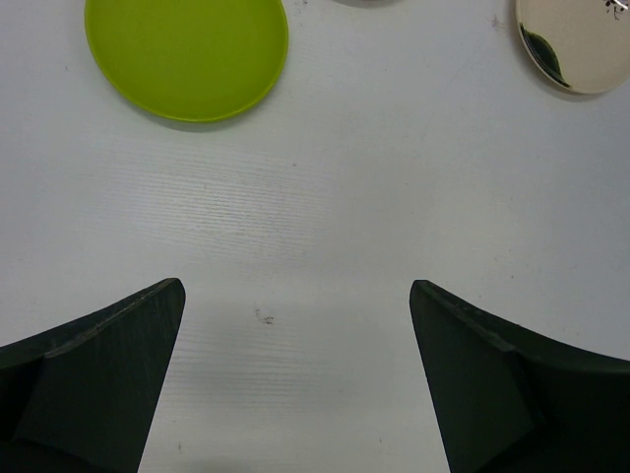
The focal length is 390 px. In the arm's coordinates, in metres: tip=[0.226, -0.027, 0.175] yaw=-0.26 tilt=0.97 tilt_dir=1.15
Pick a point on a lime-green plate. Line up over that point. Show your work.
Lime-green plate: pixel (189, 59)
Going straight down, the gripper lands at: (257, 276)
Offset right in the image ≈ -0.058 m
Offset up in the image ≈ 0.173 m
Image right, in the arm's axes = (cos(yaw), sin(yaw)) = (cos(-0.26), sin(-0.26)) = (0.966, -0.257)
Image up, in the arm's axes = (-sin(yaw), cos(yaw)) = (0.257, 0.966)
Move = offset right × image right + offset up × image up = -0.058 × (0.966, -0.257) + 0.173 × (0.257, 0.966) = (-0.012, 0.182) m
Goal = tip + move = (0.226, -0.027) + (-0.012, 0.182) = (0.214, 0.155) m
Length of the move = √((-0.012)² + 0.182²) = 0.182 m
Lined up to begin with (within 0.02 m)? 0.182 ≥ 0.02, so no
